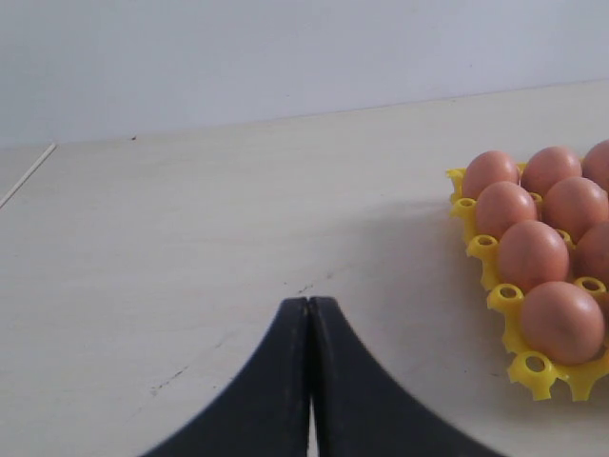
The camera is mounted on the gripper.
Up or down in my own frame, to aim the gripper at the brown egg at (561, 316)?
In the tool frame, pointing straight at the brown egg at (561, 316) requires the gripper to move down.

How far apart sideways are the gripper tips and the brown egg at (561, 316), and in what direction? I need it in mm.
135 mm to the right to line up with the brown egg at (561, 316).

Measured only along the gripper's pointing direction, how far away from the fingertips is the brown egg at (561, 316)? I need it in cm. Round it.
The brown egg at (561, 316): 11 cm.

